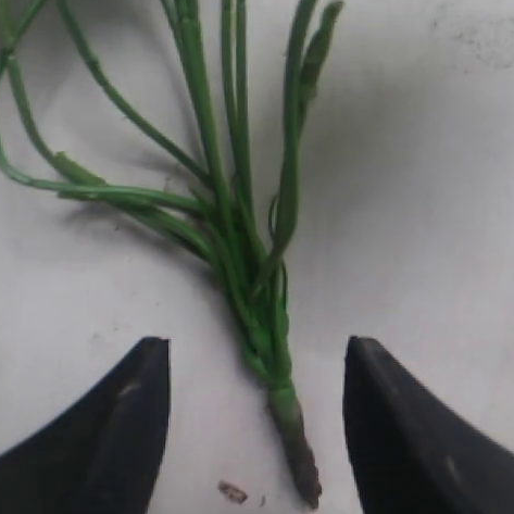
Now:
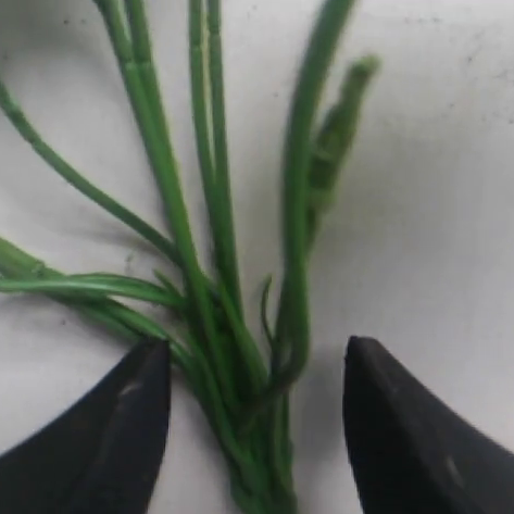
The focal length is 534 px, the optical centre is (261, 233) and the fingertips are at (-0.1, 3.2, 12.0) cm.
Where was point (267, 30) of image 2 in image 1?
[280, 0]
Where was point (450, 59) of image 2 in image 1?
[420, 24]
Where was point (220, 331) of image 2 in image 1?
[237, 231]
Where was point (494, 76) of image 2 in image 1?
[454, 37]
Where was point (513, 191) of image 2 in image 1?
[466, 126]
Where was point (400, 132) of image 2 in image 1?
[380, 77]
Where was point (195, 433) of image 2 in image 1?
[215, 316]
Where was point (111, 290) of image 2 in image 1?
[154, 197]
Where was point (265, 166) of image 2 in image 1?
[273, 109]
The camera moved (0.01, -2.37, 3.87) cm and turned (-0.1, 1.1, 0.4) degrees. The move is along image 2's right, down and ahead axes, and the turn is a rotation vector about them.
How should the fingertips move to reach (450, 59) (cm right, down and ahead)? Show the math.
Match in image 1: (420, 24)
Lens distortion: small
Corrected for the turn = (420, 24) rotated by (0.1, -1.1, -0.4) degrees = (408, 23)
Disparity in x = 408 - 450 = -42 px
Pixels from centre = 408 - 261 = 147 px
Depth = (focal length * move right - pixels from centre * move ahead) / disparity = (534 * 0.01 - 147 * 3.87) / (-42) = (5.34 - 568.89) / (-42) = -563.55 / (-42) = 13.4 cm
Right of the camera = (x - centre x) * depth / focal length = (450 - 261) * 13.4 / 534 = 4.7 cm
Down from the camera = (y - centre y) * depth / focal length = (59 - 233) * 13.4 / 534 = -4.4 cm
From the fingertips = (right, down, depth) - fingertips = (4.7, -4.4, 13.4) - (-0.1, 3.2, 12.0) = (4.8, -7.6, 1.4) cm
Between the fingers? no
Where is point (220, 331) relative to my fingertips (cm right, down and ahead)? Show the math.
Match in image 1: (237, 231)
Lens distortion: small
Corrected for the turn = (237, 231) rotated by (0.1, -1.1, -0.4) degrees = (227, 230)
Disparity in y = 230 - 331 = -101 px
Pixels from centre = 230 - 233 = -3 px
Depth = (focal length * move down - pixels from centre * move ahead) / disparity = (534 * (-2.37) - (-3) * 3.87) / (-101) = (-1265.58 - (-11.61)) / (-101) = -1253.97 / (-101) = 12.4 cm
Right of the camera = (x - centre x) * depth / focal length = (220 - 261) * 12.4 / 534 = -1.0 cm
Down from the camera = (y - centre y) * depth / focal length = (331 - 233) * 12.4 / 534 = 2.3 cm
From the fingertips = (right, down, depth) - fingertips = (-1.0, 2.3, 12.4) - (-0.1, 3.2, 12.0) = (-0.9, -0.9, 0.4) cm
Between the fingers? maybe
